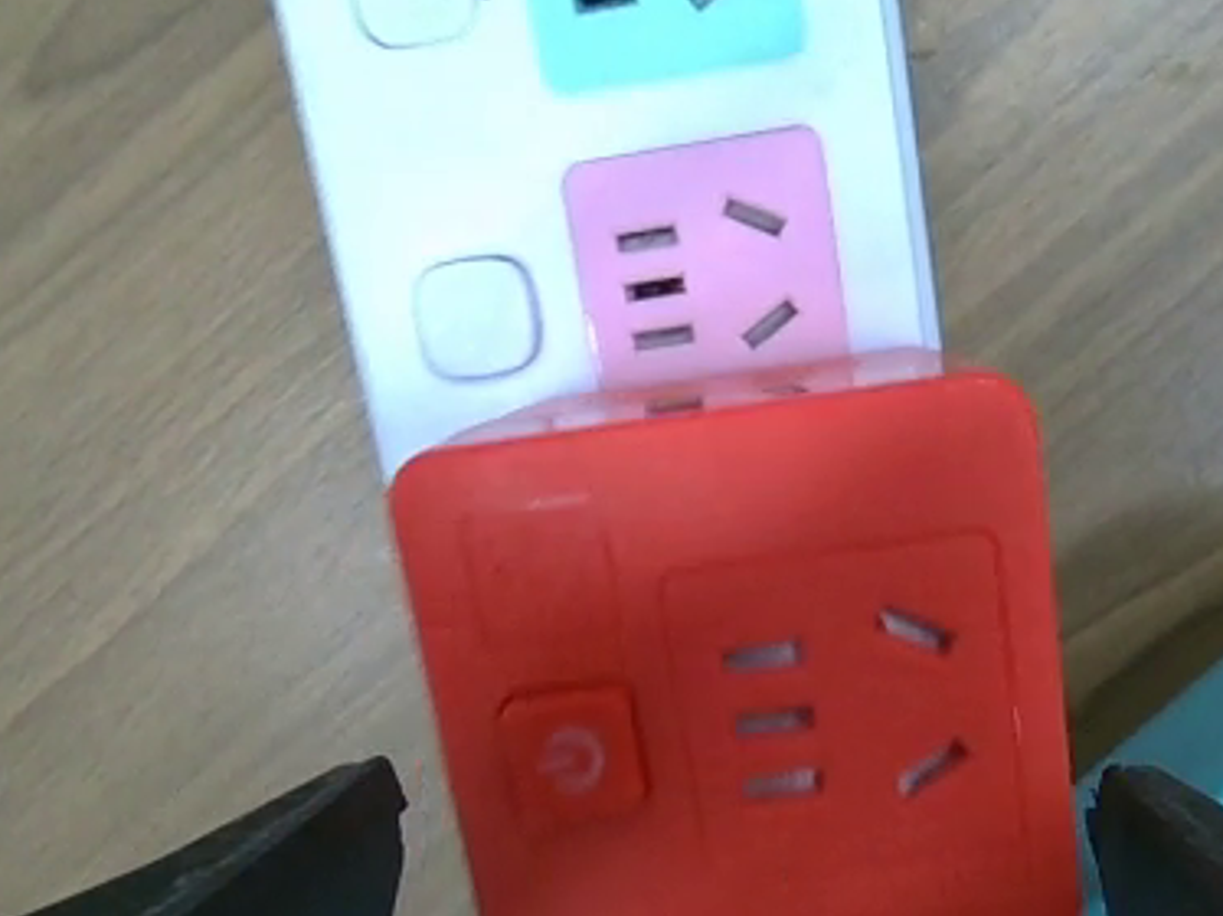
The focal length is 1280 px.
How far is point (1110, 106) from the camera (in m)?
0.19
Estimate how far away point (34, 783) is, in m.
0.22
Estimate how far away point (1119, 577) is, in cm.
20.5
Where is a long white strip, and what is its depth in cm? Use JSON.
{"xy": [446, 171], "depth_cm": 16.3}
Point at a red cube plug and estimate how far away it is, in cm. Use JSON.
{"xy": [740, 695], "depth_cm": 11.8}
